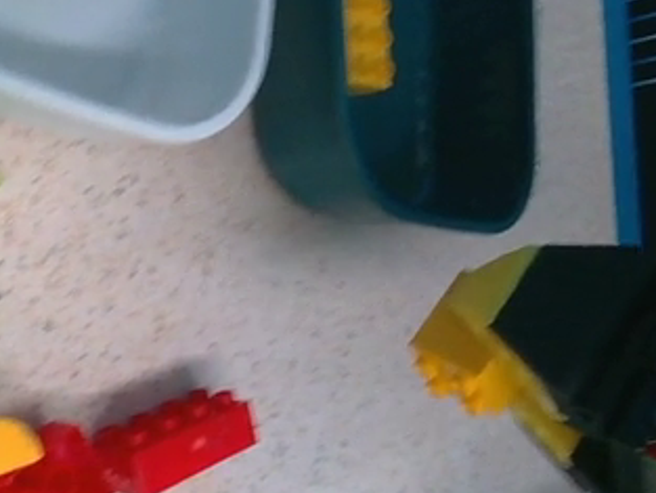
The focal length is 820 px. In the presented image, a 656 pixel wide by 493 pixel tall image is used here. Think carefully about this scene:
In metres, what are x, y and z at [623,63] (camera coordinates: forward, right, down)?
(0.740, 0.246, -0.153)

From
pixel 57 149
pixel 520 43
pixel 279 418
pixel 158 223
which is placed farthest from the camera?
pixel 520 43

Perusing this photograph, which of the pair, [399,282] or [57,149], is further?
[399,282]

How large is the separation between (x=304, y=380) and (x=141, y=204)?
12.8 centimetres

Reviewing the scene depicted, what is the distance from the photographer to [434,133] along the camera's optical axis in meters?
0.493

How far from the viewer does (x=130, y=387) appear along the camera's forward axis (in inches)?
12.99

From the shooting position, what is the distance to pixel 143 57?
0.340 metres

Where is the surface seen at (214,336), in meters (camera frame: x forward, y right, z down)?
(0.367, -0.052, 0.041)

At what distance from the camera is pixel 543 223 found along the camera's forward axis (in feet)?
1.998

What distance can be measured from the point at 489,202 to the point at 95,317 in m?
0.230

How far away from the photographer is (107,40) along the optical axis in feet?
1.090

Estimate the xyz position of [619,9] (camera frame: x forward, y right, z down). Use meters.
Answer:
(0.742, 0.242, -0.199)

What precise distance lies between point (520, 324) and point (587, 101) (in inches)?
17.51

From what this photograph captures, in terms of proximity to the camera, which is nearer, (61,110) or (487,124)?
(61,110)

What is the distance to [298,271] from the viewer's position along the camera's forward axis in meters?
0.413

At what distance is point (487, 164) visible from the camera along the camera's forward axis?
471 mm

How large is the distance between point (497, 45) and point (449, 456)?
0.787 feet

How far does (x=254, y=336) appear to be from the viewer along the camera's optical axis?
38.6 centimetres

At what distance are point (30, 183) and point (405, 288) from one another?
24.1cm

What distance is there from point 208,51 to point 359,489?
9.61 inches

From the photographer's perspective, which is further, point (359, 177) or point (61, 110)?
point (359, 177)

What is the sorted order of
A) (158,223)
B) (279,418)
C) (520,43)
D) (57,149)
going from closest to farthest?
(57,149) → (158,223) → (279,418) → (520,43)

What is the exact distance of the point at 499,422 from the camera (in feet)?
1.793
